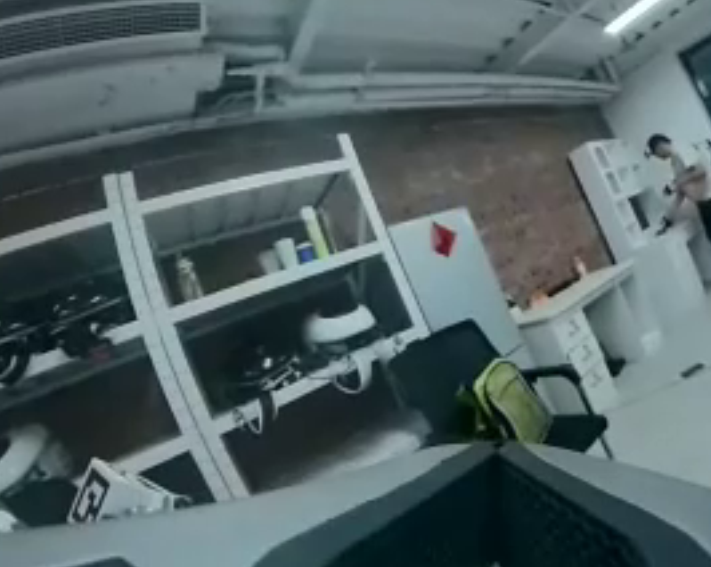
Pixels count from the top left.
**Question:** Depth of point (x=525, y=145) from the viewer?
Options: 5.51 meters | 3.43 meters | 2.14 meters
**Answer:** 3.43 meters

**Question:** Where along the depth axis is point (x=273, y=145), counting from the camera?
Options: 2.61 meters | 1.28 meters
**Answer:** 2.61 meters

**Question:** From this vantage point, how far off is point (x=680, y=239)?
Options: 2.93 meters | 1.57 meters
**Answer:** 2.93 meters

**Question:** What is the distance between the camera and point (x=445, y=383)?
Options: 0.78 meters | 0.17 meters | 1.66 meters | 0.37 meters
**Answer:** 1.66 meters

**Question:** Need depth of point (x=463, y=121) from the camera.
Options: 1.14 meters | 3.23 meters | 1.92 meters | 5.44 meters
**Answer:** 3.23 meters

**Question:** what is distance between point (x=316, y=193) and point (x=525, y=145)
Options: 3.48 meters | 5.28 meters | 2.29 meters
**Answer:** 2.29 meters

